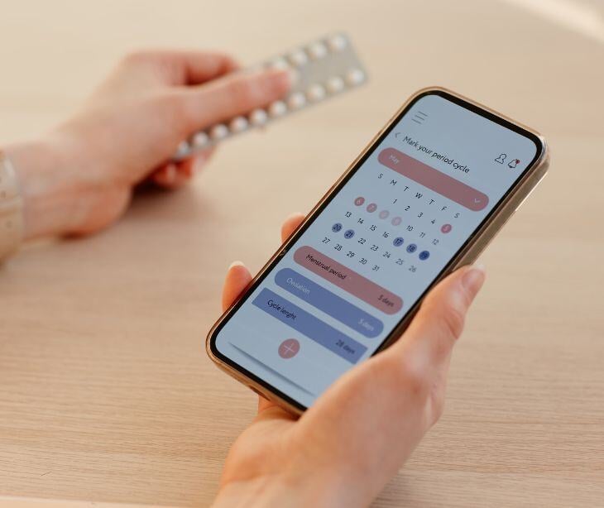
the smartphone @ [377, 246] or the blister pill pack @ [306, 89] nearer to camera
The smartphone, I think.
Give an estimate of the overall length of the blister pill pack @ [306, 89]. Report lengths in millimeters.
About 109mm, I think.
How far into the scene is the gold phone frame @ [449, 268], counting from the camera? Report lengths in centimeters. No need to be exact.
I'd estimate 50cm.
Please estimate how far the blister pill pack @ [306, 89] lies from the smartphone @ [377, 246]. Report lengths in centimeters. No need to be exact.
Roughly 17cm.
